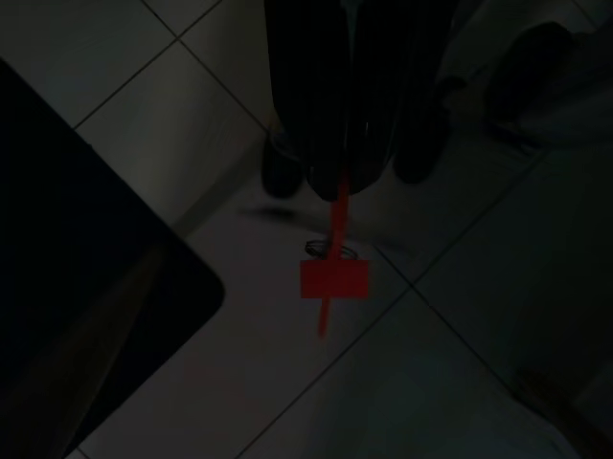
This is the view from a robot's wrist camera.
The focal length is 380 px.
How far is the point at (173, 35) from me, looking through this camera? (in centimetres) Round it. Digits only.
67
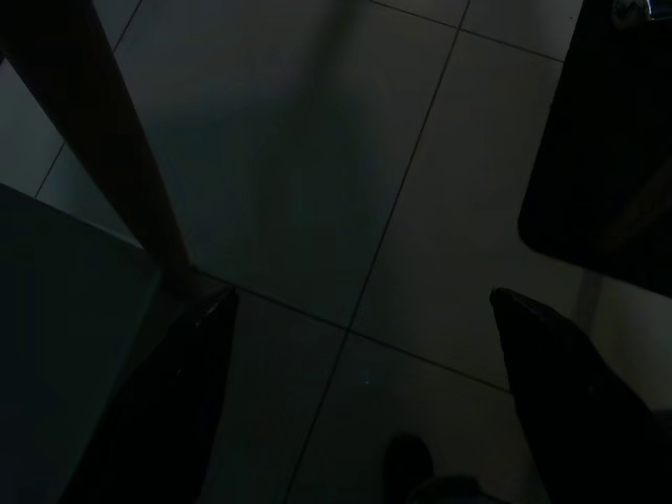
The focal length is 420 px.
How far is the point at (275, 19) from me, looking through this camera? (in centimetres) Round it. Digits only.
83
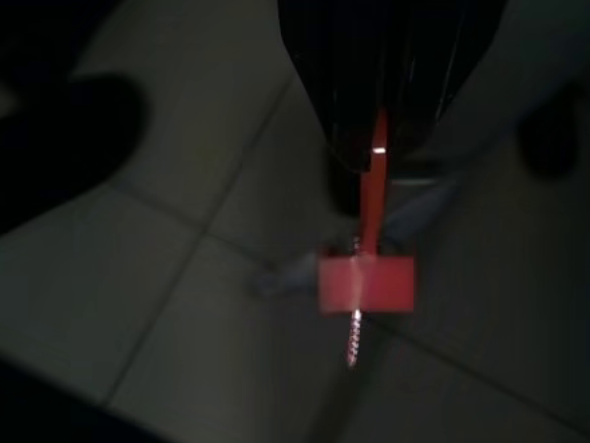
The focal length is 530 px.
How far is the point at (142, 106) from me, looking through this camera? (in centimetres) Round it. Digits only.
69
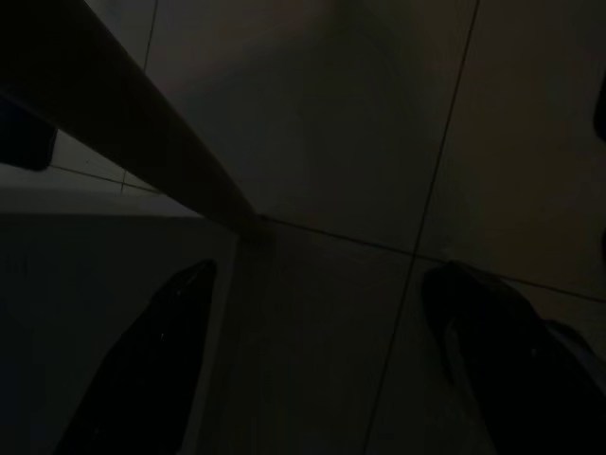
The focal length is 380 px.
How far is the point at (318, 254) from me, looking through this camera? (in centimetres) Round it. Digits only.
70
